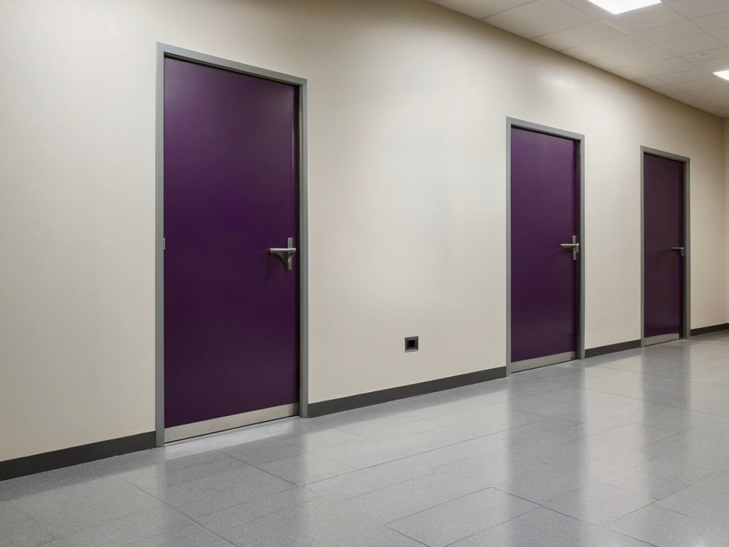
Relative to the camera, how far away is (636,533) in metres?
2.32

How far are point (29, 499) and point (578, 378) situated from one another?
419 centimetres

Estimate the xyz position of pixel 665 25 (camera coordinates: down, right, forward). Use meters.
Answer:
(-1.98, 2.39, 5.22)

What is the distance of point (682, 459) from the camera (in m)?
3.22

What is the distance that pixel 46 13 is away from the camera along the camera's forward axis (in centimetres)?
283

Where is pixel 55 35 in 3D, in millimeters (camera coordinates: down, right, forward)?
(-1114, -1447, 2868)

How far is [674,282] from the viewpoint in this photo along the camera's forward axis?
7841 millimetres

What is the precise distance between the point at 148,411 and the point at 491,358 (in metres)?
2.93

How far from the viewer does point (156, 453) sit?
316cm

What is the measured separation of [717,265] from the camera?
873 centimetres

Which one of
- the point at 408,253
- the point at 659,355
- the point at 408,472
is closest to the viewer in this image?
the point at 408,472

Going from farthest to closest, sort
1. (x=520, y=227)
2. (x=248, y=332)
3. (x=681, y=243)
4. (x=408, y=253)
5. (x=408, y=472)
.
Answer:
(x=681, y=243)
(x=520, y=227)
(x=408, y=253)
(x=248, y=332)
(x=408, y=472)

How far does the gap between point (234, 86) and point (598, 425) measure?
2912 millimetres

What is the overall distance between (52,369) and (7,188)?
33.5 inches

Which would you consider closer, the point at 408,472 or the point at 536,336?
the point at 408,472

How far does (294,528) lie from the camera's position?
90.2 inches

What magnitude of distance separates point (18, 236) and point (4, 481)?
109cm

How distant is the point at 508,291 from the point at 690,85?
3643 mm

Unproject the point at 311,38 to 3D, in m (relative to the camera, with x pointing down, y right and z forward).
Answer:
(-1.47, -0.33, 3.95)

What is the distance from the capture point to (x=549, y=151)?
583 centimetres

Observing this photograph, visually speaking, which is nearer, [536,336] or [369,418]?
[369,418]

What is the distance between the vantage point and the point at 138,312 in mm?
3179

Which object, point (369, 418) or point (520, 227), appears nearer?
point (369, 418)
